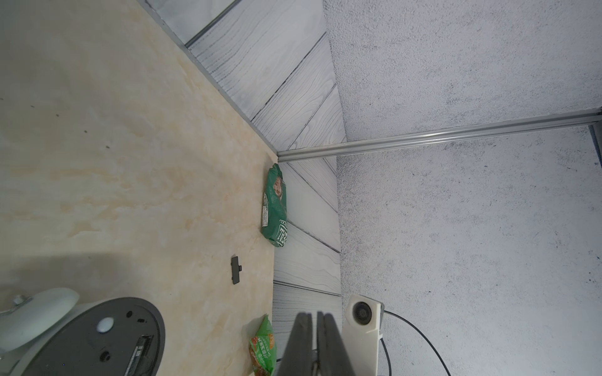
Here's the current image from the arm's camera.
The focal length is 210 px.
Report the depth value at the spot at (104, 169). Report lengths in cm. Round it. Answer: I'd estimate 25 centimetres.
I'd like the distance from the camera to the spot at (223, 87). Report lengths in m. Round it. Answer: It's 0.47 metres away.
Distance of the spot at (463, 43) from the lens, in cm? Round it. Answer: 48 centimetres from the camera.
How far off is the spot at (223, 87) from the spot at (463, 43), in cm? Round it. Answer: About 55 centimetres apart.
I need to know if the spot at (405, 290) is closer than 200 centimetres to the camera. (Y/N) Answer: Y
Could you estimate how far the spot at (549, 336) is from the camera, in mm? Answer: I'd estimate 565 millimetres.
